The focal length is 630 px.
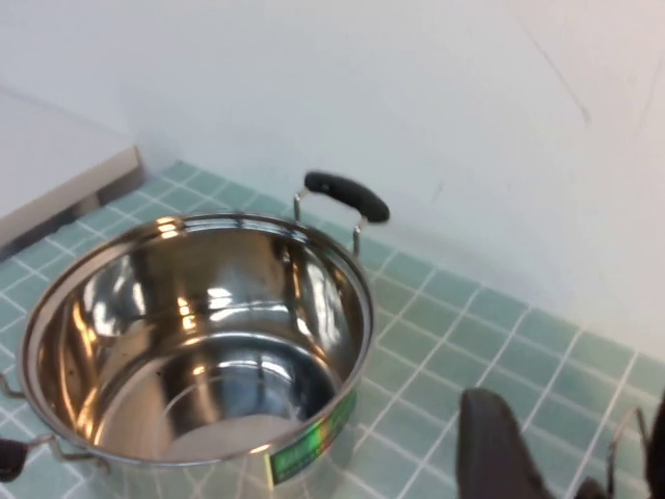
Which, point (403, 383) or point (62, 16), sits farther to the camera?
point (62, 16)

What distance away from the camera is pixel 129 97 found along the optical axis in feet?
2.509

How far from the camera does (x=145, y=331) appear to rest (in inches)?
20.65

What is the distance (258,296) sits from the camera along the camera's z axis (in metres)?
0.537

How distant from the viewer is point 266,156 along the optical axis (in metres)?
0.695

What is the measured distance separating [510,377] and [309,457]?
0.771ft

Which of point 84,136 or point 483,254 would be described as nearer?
point 483,254

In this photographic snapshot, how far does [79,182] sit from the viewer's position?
0.788m

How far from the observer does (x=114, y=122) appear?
81.1 centimetres

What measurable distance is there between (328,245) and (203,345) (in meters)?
0.156

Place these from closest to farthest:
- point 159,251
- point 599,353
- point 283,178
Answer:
point 159,251
point 599,353
point 283,178

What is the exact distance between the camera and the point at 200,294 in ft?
1.759

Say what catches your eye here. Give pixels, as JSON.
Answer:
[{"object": "rack wire", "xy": [612, 470]}]

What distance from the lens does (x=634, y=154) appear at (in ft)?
1.565

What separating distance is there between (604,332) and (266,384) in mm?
316

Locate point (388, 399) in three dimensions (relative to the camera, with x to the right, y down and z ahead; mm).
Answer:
(48, 114, 528)

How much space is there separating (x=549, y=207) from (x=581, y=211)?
26mm

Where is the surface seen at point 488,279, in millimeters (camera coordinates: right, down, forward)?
(157, 16, 628)
